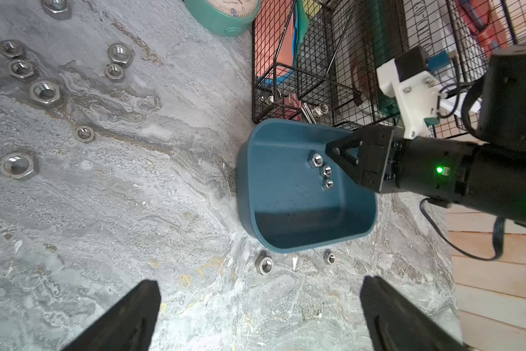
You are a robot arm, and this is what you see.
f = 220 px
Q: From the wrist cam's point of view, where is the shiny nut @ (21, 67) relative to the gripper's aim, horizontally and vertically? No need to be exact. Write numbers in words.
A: twenty-five centimetres left / seven centimetres up
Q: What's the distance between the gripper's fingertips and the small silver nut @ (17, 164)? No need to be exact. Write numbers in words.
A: twenty-seven centimetres
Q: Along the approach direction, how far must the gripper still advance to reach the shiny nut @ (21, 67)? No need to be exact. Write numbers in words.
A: eighteen centimetres
